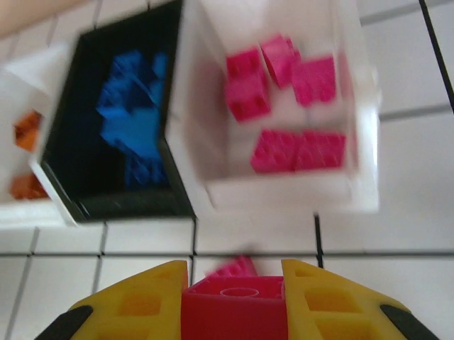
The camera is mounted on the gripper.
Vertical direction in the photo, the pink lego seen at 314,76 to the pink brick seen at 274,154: down.
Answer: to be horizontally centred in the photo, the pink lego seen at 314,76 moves left.
